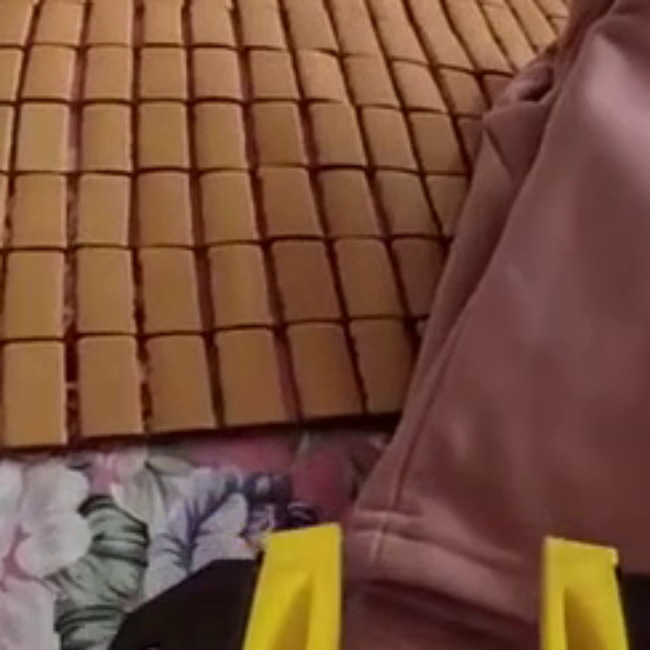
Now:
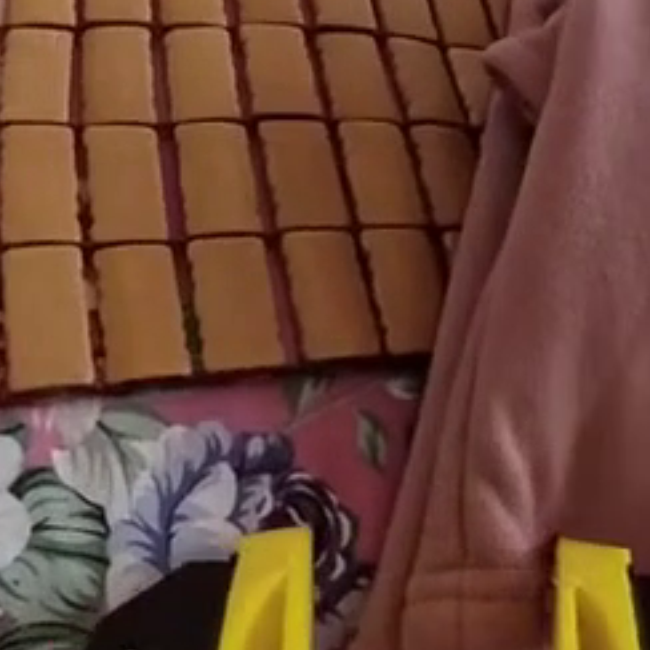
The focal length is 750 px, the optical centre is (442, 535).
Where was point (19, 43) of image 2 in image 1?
[89, 185]
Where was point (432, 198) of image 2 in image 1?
[409, 295]
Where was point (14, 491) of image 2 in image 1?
[81, 511]
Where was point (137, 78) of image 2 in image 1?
[178, 211]
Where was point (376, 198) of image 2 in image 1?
[363, 296]
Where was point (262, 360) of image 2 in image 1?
[270, 418]
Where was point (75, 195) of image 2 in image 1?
[132, 299]
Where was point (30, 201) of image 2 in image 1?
[97, 302]
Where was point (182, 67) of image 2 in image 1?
[213, 202]
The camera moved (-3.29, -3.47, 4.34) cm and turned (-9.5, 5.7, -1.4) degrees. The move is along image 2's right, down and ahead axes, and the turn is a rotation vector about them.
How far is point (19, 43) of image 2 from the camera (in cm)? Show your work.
Match in image 1: (89, 185)
Lens distortion: too large to triangulate
Depth by eye ≈ 16.7 cm
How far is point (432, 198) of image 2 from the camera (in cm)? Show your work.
Match in image 1: (409, 295)
Lens distortion: too large to triangulate
Depth by eye ≈ 21.1 cm
